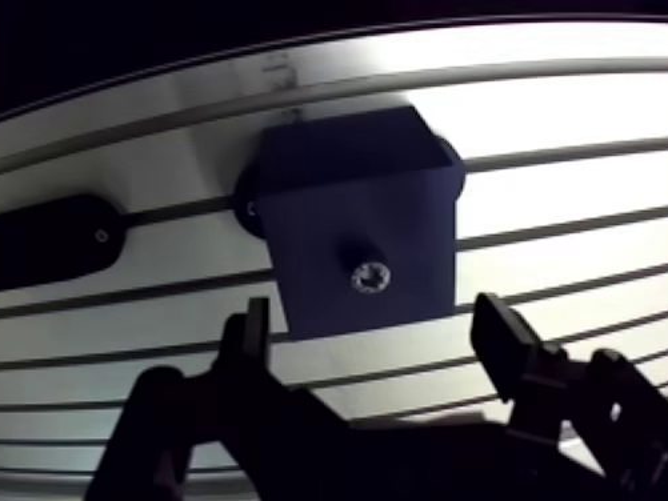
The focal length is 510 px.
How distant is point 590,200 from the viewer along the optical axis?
0.915 ft

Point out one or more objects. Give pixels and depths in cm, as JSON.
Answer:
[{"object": "dark blue block", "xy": [362, 200], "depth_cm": 18.8}]

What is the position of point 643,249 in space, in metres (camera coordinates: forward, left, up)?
(0.305, -0.213, 0.001)

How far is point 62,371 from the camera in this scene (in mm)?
325

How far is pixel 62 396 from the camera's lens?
13.42 inches

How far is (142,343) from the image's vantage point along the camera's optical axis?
12.33 inches

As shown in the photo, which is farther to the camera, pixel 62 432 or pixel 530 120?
pixel 62 432

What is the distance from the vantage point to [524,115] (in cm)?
24.6

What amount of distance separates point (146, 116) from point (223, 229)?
7.5cm

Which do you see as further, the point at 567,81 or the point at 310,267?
the point at 567,81

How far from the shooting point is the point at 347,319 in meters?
0.219

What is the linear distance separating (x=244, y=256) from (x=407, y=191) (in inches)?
4.88

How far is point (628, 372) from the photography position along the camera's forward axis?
12.3 centimetres

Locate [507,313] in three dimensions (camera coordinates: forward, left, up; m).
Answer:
(0.158, -0.056, -0.020)

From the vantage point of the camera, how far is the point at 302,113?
238mm

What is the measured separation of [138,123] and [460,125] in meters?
0.162

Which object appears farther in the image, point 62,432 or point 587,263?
point 62,432

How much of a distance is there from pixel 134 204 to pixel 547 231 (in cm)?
23.9
